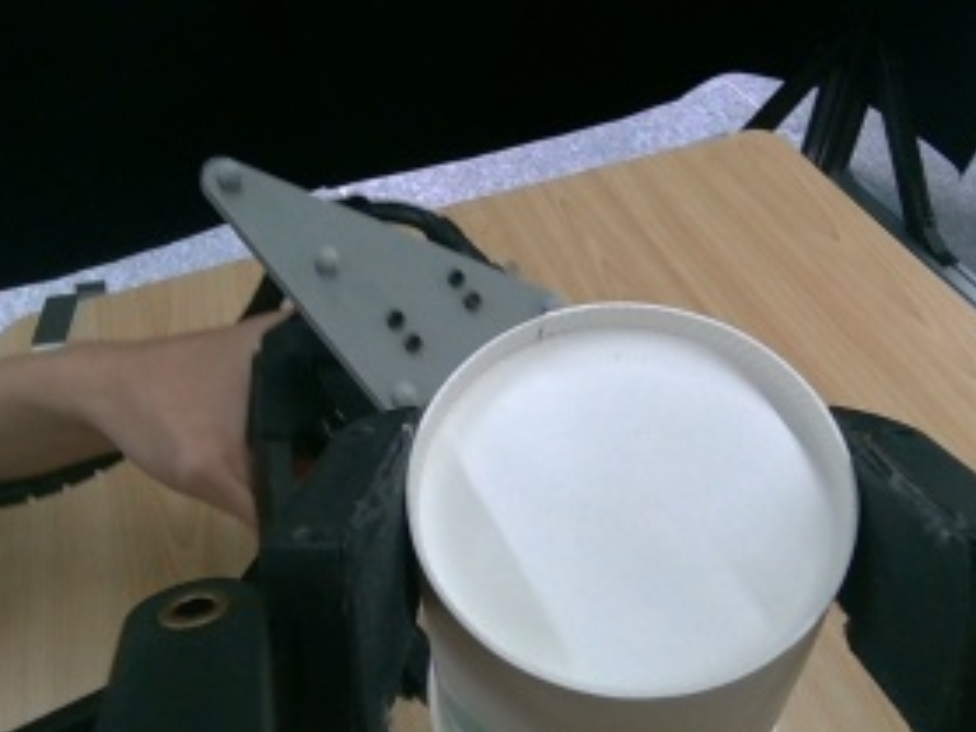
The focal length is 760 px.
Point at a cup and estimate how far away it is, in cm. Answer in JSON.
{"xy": [631, 478], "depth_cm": 8.9}
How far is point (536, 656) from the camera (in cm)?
7.6
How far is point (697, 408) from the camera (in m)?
0.094
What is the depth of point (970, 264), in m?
1.427
